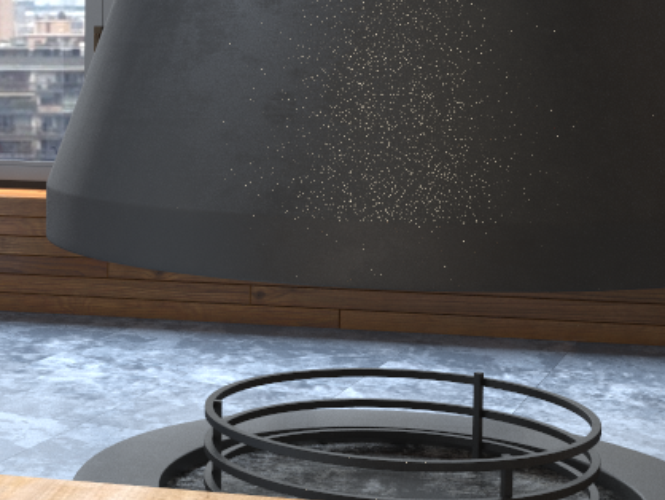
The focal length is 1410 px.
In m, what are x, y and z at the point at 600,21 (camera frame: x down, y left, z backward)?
(-0.31, -0.36, -1.93)

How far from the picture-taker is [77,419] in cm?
452

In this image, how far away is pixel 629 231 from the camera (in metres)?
1.88

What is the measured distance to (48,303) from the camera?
253 inches

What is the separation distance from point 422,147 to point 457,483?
96cm

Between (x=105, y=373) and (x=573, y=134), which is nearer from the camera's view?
(x=573, y=134)

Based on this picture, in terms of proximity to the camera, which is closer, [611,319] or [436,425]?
[436,425]

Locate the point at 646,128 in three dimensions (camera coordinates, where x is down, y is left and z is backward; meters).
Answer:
(-0.16, -0.41, -1.93)

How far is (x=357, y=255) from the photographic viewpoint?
1.83 metres

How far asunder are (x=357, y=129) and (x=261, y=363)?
3.70m

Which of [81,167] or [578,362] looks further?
[578,362]

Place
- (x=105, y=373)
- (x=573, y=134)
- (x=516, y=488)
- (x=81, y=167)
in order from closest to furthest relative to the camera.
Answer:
(x=573, y=134)
(x=81, y=167)
(x=516, y=488)
(x=105, y=373)

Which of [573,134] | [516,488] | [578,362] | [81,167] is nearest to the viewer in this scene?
[573,134]

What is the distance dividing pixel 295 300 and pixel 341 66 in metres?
4.44

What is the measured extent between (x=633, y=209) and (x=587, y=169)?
0.08m

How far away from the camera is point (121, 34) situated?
2.12m

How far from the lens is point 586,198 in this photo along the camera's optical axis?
1.86m

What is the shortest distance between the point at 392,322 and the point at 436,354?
0.49 m

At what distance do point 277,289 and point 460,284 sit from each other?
14.7 ft

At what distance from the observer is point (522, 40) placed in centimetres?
189

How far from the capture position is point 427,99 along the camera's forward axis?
1.85 metres

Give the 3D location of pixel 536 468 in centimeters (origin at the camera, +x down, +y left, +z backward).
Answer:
(40, -37, -274)

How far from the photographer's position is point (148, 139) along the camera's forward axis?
198cm
